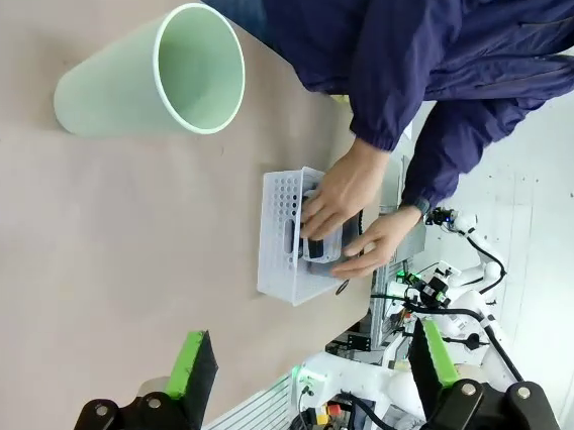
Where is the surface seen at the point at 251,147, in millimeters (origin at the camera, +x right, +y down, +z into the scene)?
(-54, -101, 544)

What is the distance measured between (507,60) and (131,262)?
1.997 ft

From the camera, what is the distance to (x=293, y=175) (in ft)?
1.782

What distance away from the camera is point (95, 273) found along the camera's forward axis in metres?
0.329

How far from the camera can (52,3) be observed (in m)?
0.247

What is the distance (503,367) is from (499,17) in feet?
3.044

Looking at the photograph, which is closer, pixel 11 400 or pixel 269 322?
pixel 11 400

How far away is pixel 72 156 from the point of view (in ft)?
0.975

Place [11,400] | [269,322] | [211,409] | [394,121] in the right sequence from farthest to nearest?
1. [269,322]
2. [211,409]
3. [394,121]
4. [11,400]

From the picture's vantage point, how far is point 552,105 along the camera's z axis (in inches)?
110.63

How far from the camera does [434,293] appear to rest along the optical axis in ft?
3.413

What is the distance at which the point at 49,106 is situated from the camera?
0.267 meters

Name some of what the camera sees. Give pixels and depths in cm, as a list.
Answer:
- cup (153,73): 18.5 cm

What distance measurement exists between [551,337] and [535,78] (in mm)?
3377

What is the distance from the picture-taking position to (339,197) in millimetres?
512

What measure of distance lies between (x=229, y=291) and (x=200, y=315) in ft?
0.218

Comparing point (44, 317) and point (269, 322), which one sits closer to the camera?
point (44, 317)

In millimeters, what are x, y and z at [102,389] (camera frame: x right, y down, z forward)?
(-201, 189, 333)
